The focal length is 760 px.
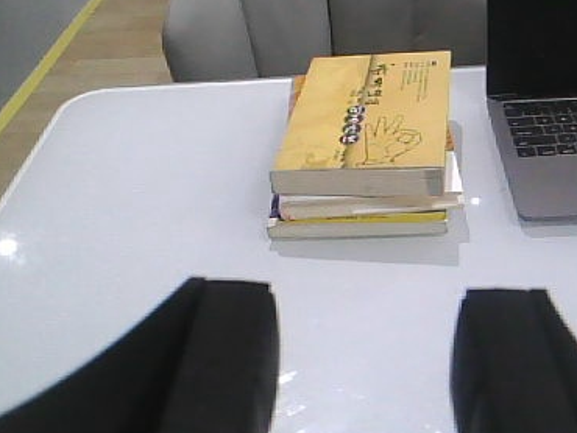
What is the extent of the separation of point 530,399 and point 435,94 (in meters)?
0.633

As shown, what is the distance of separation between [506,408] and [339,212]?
1.840 ft

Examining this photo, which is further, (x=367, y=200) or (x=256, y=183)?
(x=256, y=183)

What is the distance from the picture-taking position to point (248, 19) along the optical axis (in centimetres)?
111.1

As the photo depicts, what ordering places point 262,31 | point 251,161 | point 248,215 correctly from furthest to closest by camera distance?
point 262,31, point 251,161, point 248,215

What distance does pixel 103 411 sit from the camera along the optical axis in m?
0.082

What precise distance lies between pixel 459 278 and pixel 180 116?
39.3cm

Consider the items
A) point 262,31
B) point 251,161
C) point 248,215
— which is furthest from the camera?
point 262,31

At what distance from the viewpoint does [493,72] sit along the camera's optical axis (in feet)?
2.555

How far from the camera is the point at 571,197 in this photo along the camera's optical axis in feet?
2.117

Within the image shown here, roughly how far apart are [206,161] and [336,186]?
0.190 metres

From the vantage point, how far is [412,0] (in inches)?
43.15

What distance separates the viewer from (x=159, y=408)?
8.7cm

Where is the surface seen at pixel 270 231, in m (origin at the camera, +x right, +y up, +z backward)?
(-0.015, -0.012, -0.657)

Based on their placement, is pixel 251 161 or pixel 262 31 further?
pixel 262 31

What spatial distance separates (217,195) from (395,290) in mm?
212

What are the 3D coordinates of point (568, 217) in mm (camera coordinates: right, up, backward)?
(236, -1, -628)

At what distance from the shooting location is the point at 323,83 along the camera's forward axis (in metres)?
0.747

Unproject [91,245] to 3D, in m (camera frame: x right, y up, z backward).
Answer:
(-0.168, -0.024, -0.687)

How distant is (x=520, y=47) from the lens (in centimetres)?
76.3

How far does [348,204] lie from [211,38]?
51.5 cm

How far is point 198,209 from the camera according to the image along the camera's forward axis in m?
0.713

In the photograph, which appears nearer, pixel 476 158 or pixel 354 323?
pixel 354 323
